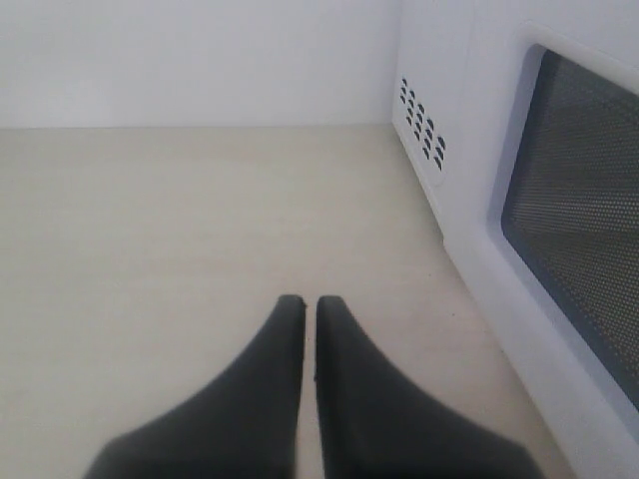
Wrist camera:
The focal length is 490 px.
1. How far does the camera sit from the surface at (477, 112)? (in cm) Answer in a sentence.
That's 34.4 centimeters.
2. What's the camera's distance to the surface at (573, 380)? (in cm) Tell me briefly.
25.2 centimeters.
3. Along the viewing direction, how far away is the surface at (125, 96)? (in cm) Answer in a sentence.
I'd estimate 62.7 centimeters.
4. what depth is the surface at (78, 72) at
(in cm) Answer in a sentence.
The depth is 60.8 centimeters.
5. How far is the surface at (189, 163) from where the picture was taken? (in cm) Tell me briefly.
57.1 centimeters, roughly.
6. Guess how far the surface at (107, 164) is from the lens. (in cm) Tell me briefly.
56.8 centimeters.
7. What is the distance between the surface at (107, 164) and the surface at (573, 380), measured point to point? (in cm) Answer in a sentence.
I get 50.9 centimeters.
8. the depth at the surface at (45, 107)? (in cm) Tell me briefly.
63.3 centimeters.
